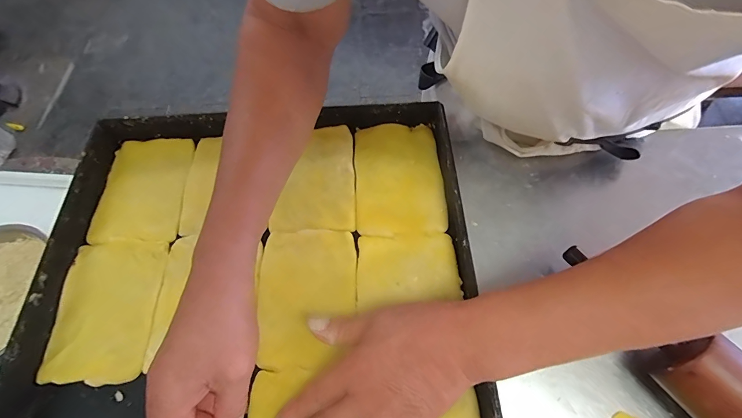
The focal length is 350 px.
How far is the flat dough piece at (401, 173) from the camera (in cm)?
41.9
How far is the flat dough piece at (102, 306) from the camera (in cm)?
35.2
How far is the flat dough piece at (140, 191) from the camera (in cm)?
41.9
